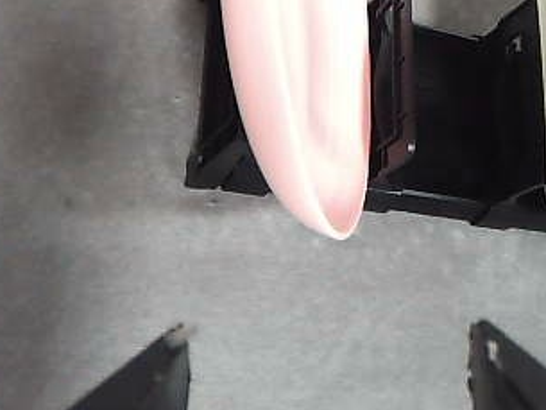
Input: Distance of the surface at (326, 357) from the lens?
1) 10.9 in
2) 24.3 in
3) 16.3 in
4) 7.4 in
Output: 3
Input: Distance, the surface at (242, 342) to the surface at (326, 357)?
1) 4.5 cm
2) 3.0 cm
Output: 1
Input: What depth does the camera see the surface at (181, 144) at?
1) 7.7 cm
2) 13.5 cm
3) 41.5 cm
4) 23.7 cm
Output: 3
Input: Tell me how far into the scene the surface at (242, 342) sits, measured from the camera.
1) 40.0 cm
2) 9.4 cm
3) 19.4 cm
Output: 1
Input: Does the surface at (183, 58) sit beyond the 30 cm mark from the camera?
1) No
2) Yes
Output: 2
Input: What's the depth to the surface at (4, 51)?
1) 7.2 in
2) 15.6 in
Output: 2
